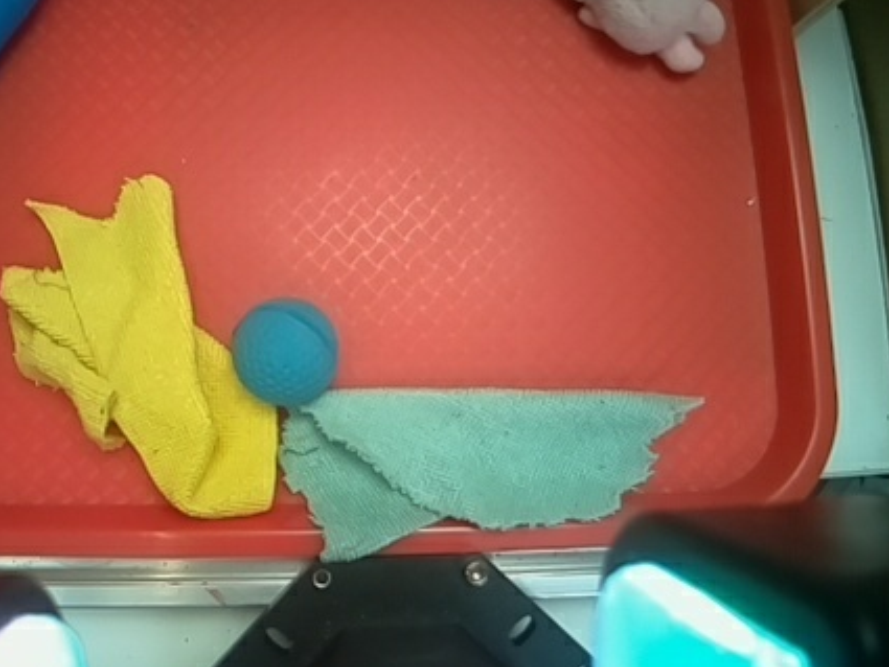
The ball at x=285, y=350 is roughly four centimetres across.
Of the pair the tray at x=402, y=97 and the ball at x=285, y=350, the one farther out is the tray.
